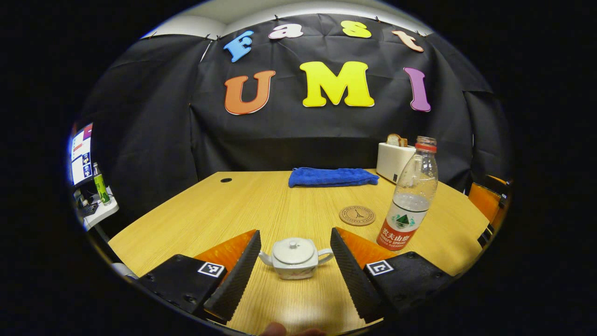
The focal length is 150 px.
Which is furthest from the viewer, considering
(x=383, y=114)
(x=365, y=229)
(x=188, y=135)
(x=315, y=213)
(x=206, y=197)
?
(x=188, y=135)

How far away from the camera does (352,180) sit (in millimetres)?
517

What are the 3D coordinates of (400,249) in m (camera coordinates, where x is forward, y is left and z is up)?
(0.182, -0.185, -0.159)

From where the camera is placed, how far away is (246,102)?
68.1 cm

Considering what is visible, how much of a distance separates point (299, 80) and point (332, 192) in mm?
615

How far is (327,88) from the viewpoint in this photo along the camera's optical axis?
58.9cm

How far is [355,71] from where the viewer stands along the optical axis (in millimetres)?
527

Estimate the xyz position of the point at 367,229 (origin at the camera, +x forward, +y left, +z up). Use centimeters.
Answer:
(26.7, -14.7, -13.8)

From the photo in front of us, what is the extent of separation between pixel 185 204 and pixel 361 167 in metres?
0.739

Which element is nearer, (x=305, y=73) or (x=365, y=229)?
(x=365, y=229)

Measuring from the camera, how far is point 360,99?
565mm

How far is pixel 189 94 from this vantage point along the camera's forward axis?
64.2cm

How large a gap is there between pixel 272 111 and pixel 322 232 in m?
0.638

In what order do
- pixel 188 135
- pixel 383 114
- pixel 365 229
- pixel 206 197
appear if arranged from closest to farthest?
pixel 365 229 → pixel 206 197 → pixel 383 114 → pixel 188 135

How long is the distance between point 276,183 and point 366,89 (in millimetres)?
631

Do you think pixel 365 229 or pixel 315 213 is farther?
pixel 315 213

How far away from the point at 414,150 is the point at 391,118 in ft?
0.865

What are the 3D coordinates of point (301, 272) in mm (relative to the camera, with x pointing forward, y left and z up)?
(140, -5, -138)

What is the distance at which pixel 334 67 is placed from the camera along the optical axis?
547 mm

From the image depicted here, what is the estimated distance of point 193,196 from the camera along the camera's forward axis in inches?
16.58

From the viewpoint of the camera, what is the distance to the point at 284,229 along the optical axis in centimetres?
28.9

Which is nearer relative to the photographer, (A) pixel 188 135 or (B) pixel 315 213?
(B) pixel 315 213

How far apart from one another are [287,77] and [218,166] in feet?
2.255
